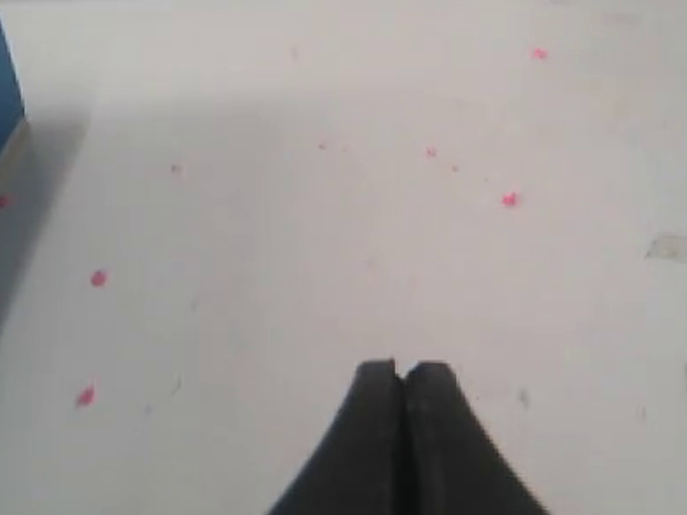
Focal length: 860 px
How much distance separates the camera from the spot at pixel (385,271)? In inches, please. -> 14.9 inches
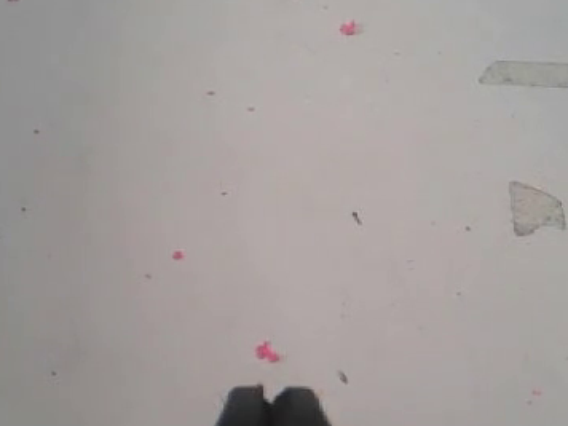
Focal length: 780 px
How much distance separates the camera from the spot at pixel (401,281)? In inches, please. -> 11.0 inches
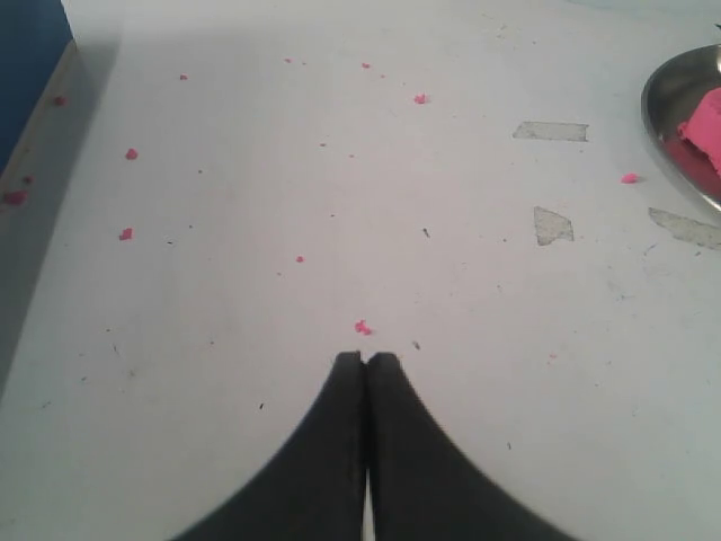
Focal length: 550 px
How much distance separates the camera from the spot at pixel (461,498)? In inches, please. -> 2.6 inches
